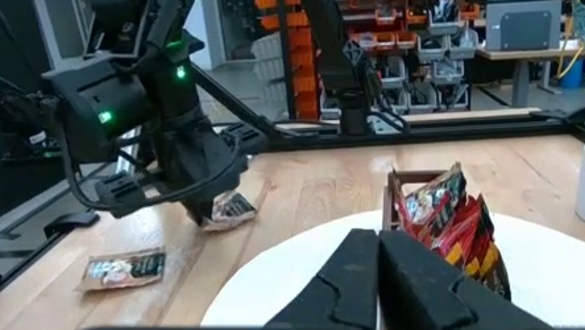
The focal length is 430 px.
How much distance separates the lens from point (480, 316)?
59mm

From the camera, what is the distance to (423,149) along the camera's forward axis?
680mm

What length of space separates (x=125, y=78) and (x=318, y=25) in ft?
1.099

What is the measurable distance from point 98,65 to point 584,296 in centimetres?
44.0

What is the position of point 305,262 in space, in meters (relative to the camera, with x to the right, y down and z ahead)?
(0.013, 0.096, 0.425)

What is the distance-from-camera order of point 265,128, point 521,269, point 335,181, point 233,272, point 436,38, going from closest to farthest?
point 521,269 → point 233,272 → point 335,181 → point 265,128 → point 436,38

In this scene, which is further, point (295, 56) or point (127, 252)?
point (295, 56)

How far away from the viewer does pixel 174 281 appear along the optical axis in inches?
16.84

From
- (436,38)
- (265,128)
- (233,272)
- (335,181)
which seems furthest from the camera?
(436,38)

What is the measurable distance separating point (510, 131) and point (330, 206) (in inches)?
14.65

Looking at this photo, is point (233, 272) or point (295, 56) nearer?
point (233, 272)

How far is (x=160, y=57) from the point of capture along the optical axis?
0.387 meters

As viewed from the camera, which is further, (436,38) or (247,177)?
(436,38)

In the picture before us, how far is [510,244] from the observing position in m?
0.406

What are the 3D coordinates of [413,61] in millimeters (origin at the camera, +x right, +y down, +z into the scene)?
(781, -668, 2705)

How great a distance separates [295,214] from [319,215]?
3.1 centimetres

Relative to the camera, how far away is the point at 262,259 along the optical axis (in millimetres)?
434

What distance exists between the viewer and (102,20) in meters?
0.385

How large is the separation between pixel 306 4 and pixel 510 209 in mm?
386

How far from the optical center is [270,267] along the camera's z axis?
0.420 meters

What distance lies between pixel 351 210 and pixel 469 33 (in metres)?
2.419

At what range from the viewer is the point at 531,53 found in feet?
6.747

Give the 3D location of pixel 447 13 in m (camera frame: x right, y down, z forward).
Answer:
(0.954, -0.929, 2.555)
